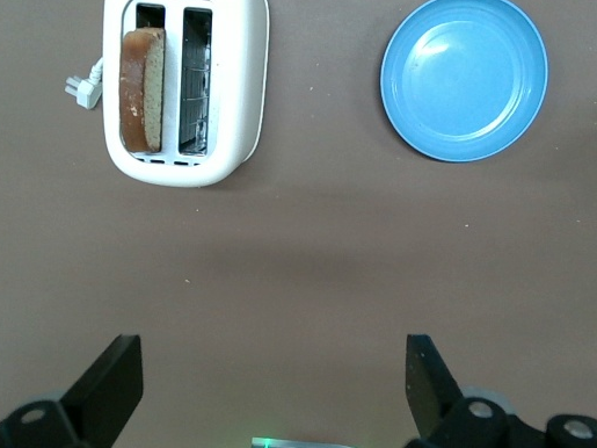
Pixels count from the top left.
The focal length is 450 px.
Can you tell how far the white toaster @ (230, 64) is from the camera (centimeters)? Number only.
39.5
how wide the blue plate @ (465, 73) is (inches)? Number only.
7.8
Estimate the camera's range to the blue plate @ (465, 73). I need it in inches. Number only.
21.4
